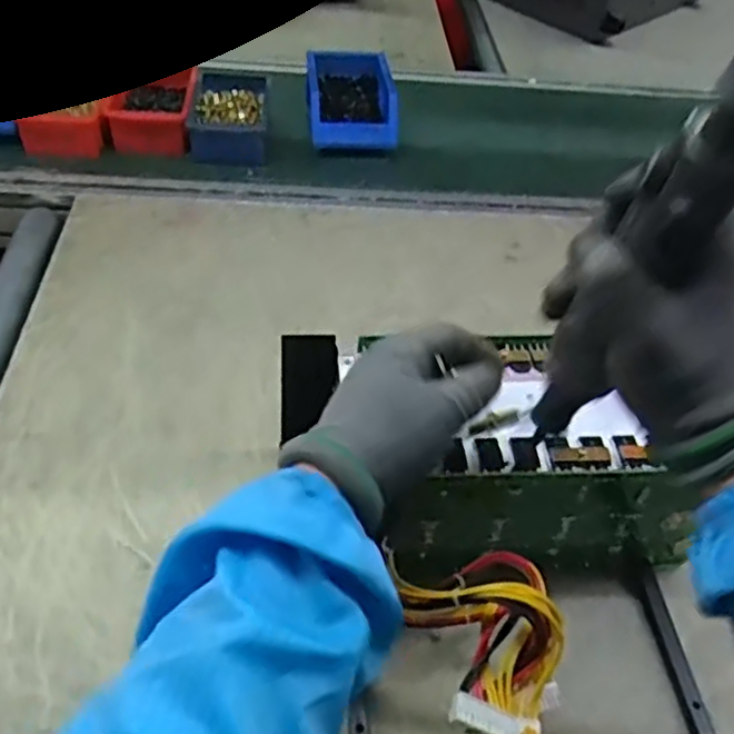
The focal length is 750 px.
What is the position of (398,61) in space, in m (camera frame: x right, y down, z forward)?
(0.048, -0.463, 1.143)

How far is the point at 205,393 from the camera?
0.651 meters

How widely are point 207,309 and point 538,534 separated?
382 millimetres

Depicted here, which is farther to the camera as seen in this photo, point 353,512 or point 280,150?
point 280,150

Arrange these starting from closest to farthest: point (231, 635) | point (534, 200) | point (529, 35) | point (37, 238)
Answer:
point (231, 635) → point (37, 238) → point (534, 200) → point (529, 35)

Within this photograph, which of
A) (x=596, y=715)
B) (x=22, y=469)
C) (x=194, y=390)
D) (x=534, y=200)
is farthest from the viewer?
(x=534, y=200)

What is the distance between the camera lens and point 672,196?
0.968 ft

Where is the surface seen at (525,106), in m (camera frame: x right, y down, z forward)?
(0.215, -0.354, 1.025)

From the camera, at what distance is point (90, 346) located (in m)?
0.675

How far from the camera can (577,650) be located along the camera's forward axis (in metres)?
0.512

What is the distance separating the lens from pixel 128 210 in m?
0.810

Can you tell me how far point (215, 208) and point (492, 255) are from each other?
1.012ft

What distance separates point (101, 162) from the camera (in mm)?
905

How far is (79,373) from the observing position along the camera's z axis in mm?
652

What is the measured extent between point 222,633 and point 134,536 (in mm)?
283

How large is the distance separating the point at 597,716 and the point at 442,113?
0.768m

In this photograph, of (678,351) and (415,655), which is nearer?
(678,351)

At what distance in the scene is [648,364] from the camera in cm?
31.8

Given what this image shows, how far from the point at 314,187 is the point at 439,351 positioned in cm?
52.8

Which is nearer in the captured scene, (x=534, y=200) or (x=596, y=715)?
(x=596, y=715)

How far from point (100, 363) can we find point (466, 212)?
440 mm

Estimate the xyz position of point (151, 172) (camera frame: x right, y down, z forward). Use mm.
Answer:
(-255, -230, 893)

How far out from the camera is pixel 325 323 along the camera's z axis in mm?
737
